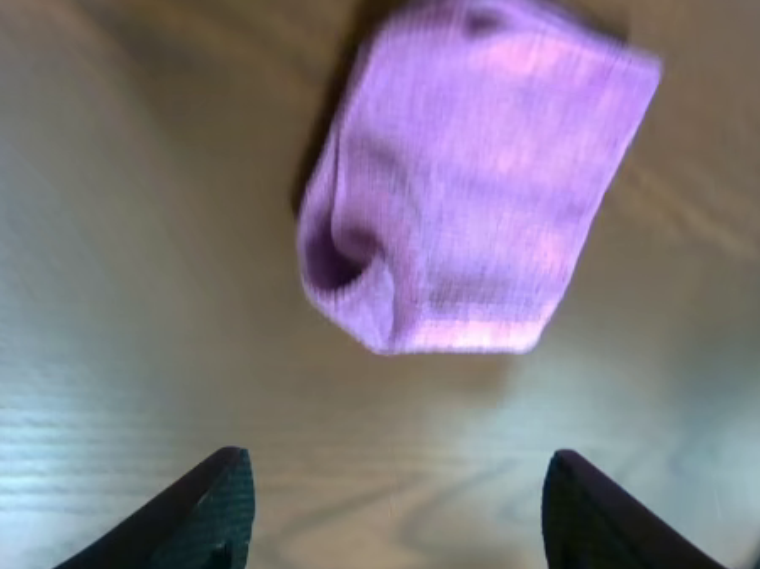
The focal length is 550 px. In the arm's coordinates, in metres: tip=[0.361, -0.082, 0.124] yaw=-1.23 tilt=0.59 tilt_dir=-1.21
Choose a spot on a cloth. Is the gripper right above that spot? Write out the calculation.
Cloth: pixel (495, 102)
Spot straight below the gripper: (179, 237)
Error right in the picture ~ 0.124 m
Error up in the picture ~ 0.042 m
Picture right, in the arm's axes = (cos(yaw), sin(yaw)) = (cos(-1.23), sin(-1.23)) = (0.334, -0.942)
Picture up, in the arm's axes = (-sin(yaw), cos(yaw)) = (0.942, 0.334)
Move = error right * picture right + error up * picture up = 0.124 * (0.334, -0.942) + 0.042 * (0.942, 0.334) = (0.081, -0.103) m
Goal = tip + move = (0.361, -0.082) + (0.081, -0.103) = (0.442, -0.185) m
Distance to move = sqrt(0.081**2 + (-0.103)**2) = 0.131 m
Lined up (within 0.02 m)? 0.131 >= 0.02, so no
